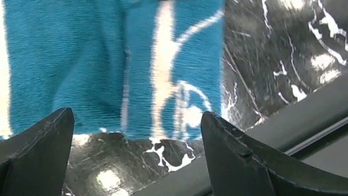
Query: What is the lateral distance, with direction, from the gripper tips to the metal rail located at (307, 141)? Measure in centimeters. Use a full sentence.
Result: Relative to the jaws, the side-to-side position of the metal rail located at (307, 141) is 13.4 centimeters right.
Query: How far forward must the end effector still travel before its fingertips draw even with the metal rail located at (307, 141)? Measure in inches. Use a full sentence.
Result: Depth-wise, along the approach, the metal rail located at (307, 141) lies in front of the fingers by 1.7 inches.
